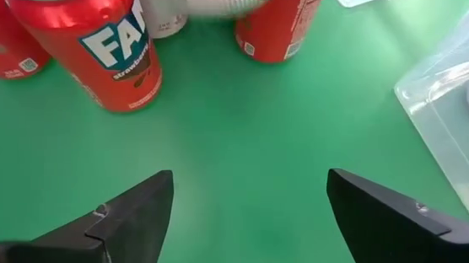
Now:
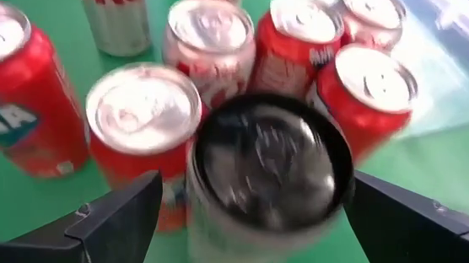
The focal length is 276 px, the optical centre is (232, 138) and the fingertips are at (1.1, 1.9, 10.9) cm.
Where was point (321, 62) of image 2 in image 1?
out of view
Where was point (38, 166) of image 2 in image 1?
[0, 65]
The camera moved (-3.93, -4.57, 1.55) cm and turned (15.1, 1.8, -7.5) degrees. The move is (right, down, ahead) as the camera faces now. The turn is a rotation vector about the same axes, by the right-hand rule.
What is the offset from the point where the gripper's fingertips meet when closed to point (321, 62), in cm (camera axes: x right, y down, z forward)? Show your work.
Same point in image 1: out of view, so can't triangulate
Estimated depth ≈ 19.4 cm
Right of the camera = (x − centre x) × depth ÷ focal length = (321 − 232) × 19.4 ÷ 276 = 6.3 cm
Down from the camera = (y − centre y) × depth ÷ focal length = (62 − 138) × 19.4 ÷ 276 = -5.3 cm
From the fingertips = (right, down, depth) − fingertips = (6.3, -5.3, 19.4) − (1.1, 1.9, 10.9) = (5.2, -7.2, 8.5) cm
Between the fingers? no
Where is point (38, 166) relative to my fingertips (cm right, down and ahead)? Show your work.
Same point in image 1: (0, 65)
Lens distortion: small
With the camera's turn undone = (0, 65) rotated by (-15.1, -1.8, 7.5) degrees = (3, 109)
Disparity in y = 109 − 166 = -57 px
Pixels from centre = 109 − 138 = -29 px
Depth = (focal length × move down − pixels from centre × move ahead) ÷ disparity = (276 × (-4.57) − (-29) × 1.55) ÷ (-57) = (-1261.32 − (-44.95)) ÷ (-57) = -1216.37 ÷ (-57) = 21.3 cm
Right of the camera ≈ -15.2 cm
Down from the camera ≈ 2.2 cm
From the fingertips = (right, down, depth) − fingertips = (-15.2, 2.2, 21.3) − (1.1, 1.9, 10.9) = (-16.3, 0.3, 10.4) cm
Between the fingers? no
